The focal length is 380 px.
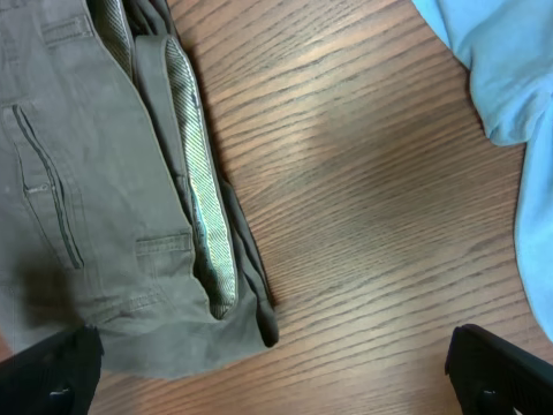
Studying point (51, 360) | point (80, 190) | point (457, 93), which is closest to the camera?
point (51, 360)

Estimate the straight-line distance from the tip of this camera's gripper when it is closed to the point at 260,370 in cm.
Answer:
25.8

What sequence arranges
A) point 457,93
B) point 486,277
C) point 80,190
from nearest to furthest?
1. point 457,93
2. point 486,277
3. point 80,190

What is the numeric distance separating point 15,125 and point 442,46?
31.3cm

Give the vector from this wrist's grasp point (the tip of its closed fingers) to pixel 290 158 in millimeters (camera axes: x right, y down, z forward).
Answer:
(11, -68, 165)

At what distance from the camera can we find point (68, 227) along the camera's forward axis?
0.983 feet

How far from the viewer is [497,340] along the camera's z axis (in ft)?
0.263

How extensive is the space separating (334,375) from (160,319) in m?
0.150

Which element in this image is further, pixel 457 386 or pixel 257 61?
pixel 257 61

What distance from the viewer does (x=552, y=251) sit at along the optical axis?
23.7 centimetres

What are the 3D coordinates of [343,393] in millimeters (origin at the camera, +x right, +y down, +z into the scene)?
(57, 158, 317)

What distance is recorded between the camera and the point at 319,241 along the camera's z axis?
0.276m

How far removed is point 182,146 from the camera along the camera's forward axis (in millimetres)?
257

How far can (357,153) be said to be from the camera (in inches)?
9.80

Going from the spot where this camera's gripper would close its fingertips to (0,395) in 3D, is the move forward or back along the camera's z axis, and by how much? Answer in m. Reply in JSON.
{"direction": "back", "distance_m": 0.033}

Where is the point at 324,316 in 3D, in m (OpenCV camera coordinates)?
(0.038, 0.086, 0.296)

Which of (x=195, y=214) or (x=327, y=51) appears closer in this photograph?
(x=327, y=51)

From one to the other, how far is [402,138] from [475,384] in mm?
180

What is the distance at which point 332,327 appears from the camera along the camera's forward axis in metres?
0.298

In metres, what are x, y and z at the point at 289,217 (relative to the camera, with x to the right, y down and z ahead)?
(0.010, 0.007, 0.275)

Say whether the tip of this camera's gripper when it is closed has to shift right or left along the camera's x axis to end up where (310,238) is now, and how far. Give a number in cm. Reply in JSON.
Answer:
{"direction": "right", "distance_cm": 2.6}

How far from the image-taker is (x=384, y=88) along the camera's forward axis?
232mm

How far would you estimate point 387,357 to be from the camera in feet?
0.970

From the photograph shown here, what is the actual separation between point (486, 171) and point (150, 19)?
24.0cm

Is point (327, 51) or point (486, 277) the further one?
point (486, 277)

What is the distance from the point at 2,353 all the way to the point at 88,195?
24.9 centimetres

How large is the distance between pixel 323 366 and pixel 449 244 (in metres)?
0.145
